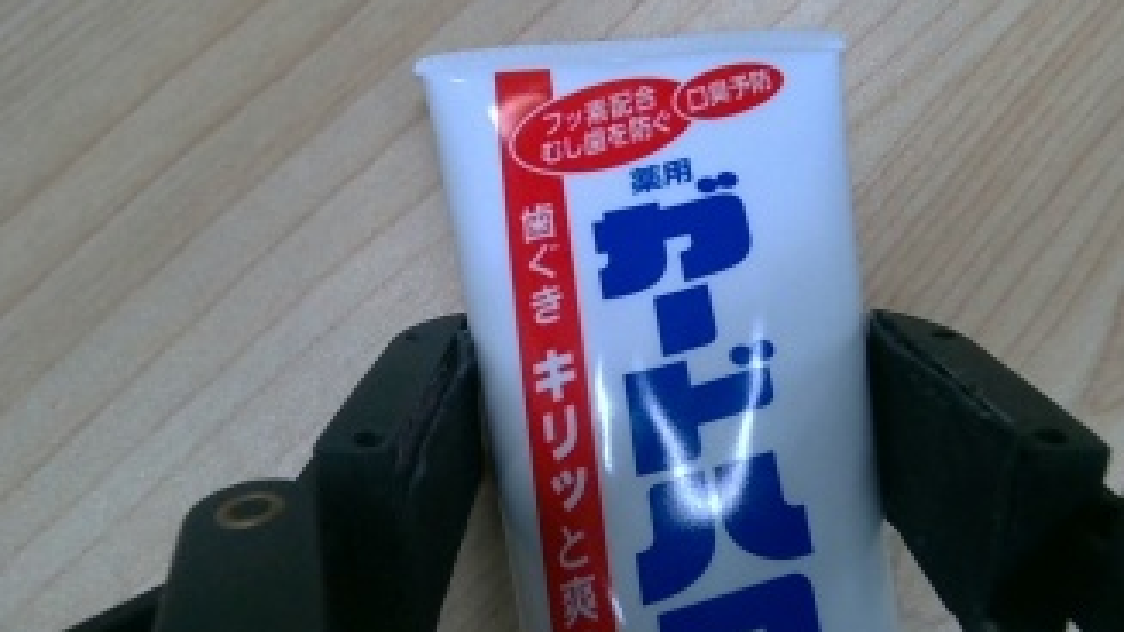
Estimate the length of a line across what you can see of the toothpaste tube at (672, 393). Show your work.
Actual span ≈ 4.3 cm
Edges: (489, 412), (865, 375)
Span in pixels = √((865 - 489)² + (412 - 375)²) = 378 px
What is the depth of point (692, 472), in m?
0.077
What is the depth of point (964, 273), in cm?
11.3
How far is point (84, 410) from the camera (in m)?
0.107
